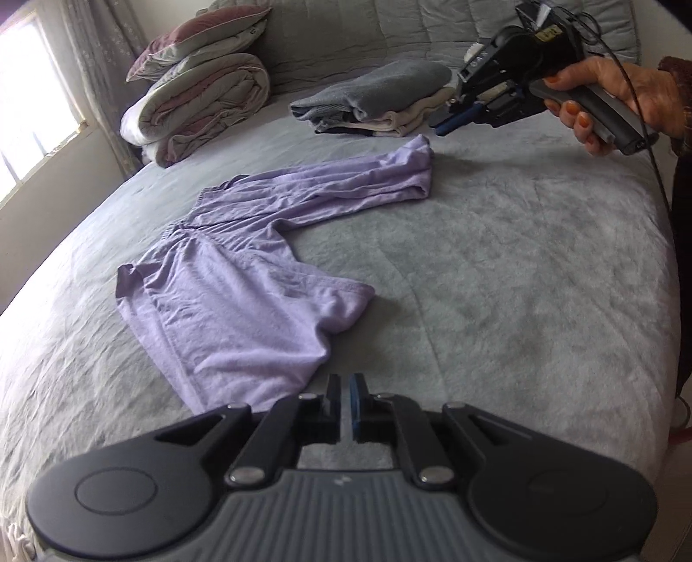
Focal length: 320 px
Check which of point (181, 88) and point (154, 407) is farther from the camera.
Point (181, 88).
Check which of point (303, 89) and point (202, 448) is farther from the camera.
Point (303, 89).
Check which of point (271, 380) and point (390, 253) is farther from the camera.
Point (390, 253).
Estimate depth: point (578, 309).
15.7 cm.
